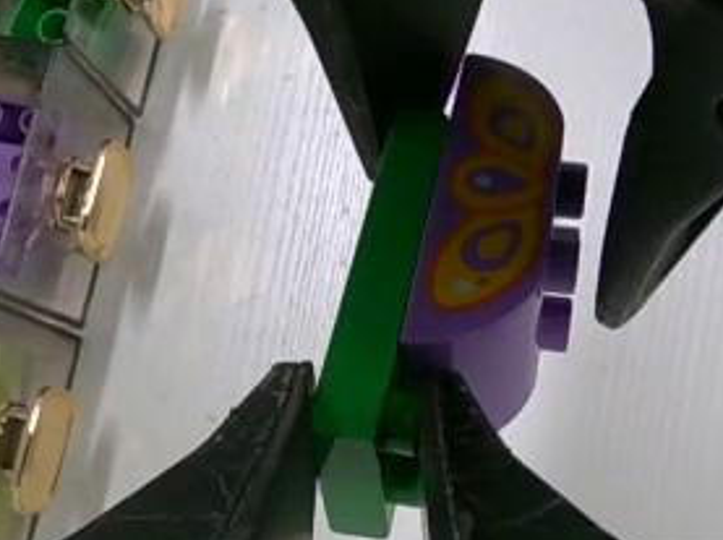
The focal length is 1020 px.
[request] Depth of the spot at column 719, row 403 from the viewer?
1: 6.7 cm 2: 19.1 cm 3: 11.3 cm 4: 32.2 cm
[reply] 4: 32.2 cm
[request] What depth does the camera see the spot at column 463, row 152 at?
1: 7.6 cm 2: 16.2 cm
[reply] 2: 16.2 cm
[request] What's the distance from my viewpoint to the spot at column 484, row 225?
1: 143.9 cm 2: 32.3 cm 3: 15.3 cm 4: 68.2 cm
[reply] 3: 15.3 cm
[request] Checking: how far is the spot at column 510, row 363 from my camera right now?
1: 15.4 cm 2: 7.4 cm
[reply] 1: 15.4 cm
